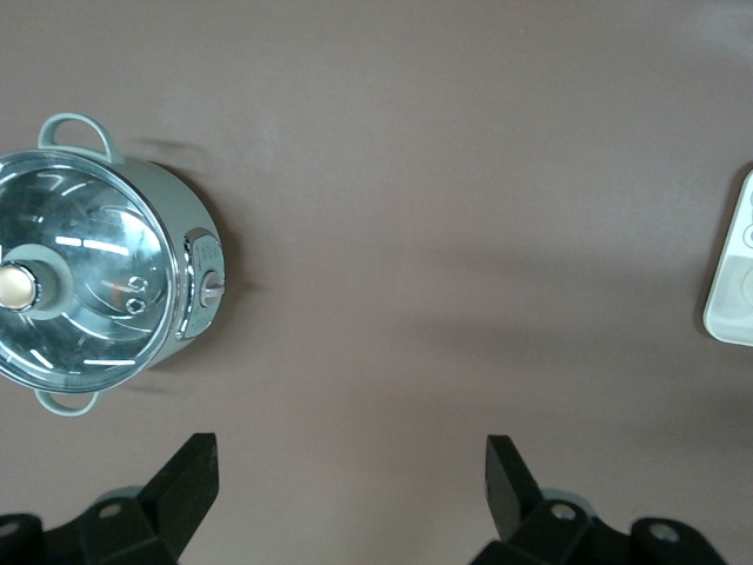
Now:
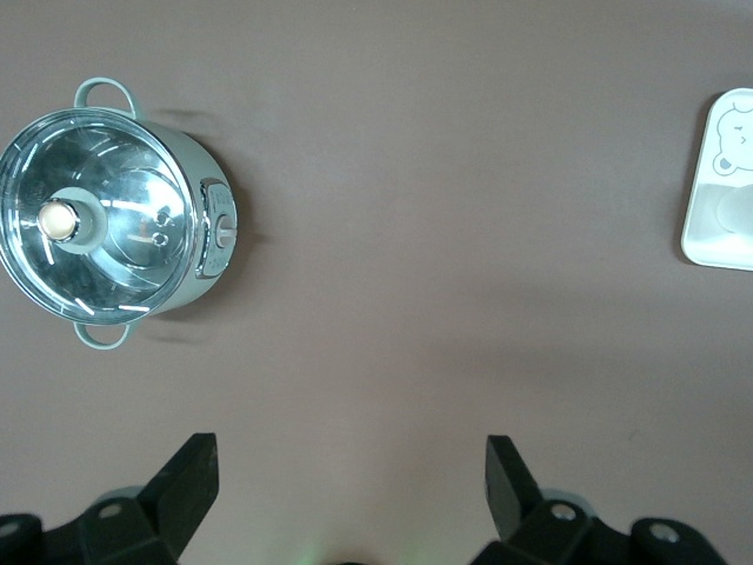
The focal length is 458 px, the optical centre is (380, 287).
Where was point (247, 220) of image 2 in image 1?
[237, 267]
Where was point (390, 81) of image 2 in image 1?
[401, 123]
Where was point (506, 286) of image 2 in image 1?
[515, 351]
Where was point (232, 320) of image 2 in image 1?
[215, 372]
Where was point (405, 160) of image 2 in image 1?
[413, 211]
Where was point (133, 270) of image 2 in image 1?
[109, 318]
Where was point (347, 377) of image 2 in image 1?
[339, 437]
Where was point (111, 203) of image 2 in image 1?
[82, 242]
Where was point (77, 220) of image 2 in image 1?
[36, 285]
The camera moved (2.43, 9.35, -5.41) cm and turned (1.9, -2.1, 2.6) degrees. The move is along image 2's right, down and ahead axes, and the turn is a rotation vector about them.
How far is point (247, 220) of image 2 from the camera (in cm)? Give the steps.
In image 1: (237, 267)
Lens distortion: small
Corrected for the turn = (237, 267) rotated by (-1.9, 2.1, -2.6) degrees = (255, 288)
Parallax in y = 288 - 220 = 68 px
Pixels from centre = 288 - 287 = 1 px
Depth = (focal length * move down - pixels from centre * move ahead) / parallax = (458 * 9.35 - 1 * (-5.41)) / 68 = (4282.3 - (-5.41)) / 68 = 4287.71 / 68 = 63.1 cm
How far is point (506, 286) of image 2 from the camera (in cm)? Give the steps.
In image 1: (515, 351)
Lens distortion: small
Corrected for the turn = (515, 351) rotated by (-1.9, 2.1, -2.6) degrees = (537, 361)
Parallax in y = 361 - 286 = 75 px
Pixels from centre = 361 - 287 = 74 px
Depth = (focal length * move down - pixels from centre * move ahead) / parallax = (458 * 9.35 - 74 * (-5.41)) / 75 = (4282.3 - (-400.34)) / 75 = 4682.64 / 75 = 62.4 cm
